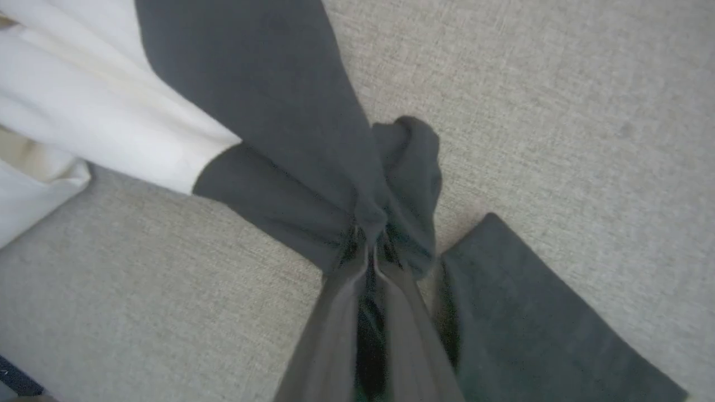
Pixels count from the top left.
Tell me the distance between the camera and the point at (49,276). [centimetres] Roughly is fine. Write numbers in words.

twelve centimetres

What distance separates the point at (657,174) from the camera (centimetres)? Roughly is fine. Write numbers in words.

eleven centimetres

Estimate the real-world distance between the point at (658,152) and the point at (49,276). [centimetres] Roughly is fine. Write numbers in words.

twenty-eight centimetres

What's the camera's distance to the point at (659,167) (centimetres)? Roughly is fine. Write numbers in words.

eleven centimetres

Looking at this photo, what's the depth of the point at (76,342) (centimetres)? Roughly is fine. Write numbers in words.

twelve centimetres

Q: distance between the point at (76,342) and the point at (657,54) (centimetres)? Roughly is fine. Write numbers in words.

twenty-nine centimetres

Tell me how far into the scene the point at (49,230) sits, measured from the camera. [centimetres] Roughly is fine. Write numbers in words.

twelve centimetres

